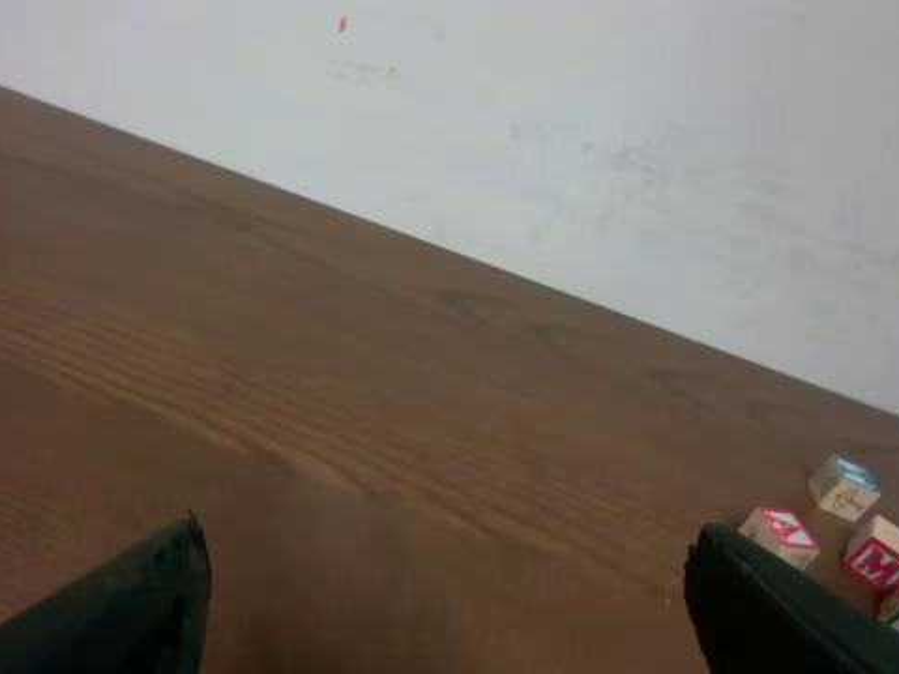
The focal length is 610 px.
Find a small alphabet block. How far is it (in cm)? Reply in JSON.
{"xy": [776, 530], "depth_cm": 35.3}
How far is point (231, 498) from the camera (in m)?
0.29
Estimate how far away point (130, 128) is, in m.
0.60
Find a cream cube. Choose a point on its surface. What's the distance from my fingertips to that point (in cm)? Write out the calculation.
Where the fingertips would meet: at (445, 553), depth ≈ 9.5 cm
Cream cube: at (843, 485), depth ≈ 42.9 cm
Ahead = object depth − fingertip depth = 42.9 − 9.5 = 33.4 cm
Right of the fingertips ≈ 28.0 cm
Down from the fingertips ≈ 7.1 cm
Total distance = √(ahead² + right² + down²) = √(33.4² + 28.0² + 7.1²) = 44.2 cm
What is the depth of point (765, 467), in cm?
46.7
